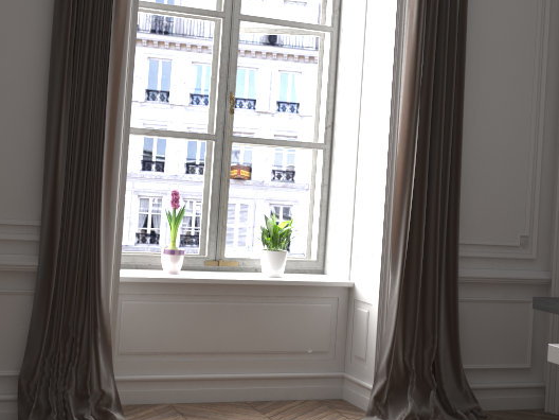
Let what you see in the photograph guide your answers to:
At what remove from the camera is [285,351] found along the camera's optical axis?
17.9 feet

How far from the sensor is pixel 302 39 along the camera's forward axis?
868 centimetres

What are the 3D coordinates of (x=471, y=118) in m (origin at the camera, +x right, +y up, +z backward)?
(1.12, 0.54, -5.46)

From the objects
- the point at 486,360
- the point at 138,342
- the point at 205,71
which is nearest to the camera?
the point at 138,342

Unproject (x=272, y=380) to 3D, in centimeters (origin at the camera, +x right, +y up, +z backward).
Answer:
(-4, -97, -542)

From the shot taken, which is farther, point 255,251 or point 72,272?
point 255,251

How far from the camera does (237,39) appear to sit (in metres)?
5.57

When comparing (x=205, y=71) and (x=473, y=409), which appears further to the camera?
(x=205, y=71)

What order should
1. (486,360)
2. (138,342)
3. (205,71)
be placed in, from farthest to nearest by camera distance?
(205,71) > (486,360) > (138,342)

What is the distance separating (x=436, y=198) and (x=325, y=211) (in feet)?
2.88

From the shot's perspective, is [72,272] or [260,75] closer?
[72,272]

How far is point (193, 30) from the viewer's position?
27.6 feet

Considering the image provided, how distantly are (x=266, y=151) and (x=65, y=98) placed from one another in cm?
430

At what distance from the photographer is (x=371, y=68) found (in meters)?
5.47

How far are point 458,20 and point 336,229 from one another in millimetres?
1446

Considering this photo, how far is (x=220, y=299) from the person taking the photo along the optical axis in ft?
17.3

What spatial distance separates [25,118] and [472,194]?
259cm

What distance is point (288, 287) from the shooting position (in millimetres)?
5443

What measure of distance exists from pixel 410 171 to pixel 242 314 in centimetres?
124

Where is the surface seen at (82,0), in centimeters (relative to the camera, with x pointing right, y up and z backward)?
(-95, 101, -445)

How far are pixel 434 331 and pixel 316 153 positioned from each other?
143cm

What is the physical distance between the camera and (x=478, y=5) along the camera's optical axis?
17.9ft

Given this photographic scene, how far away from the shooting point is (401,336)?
17.1ft
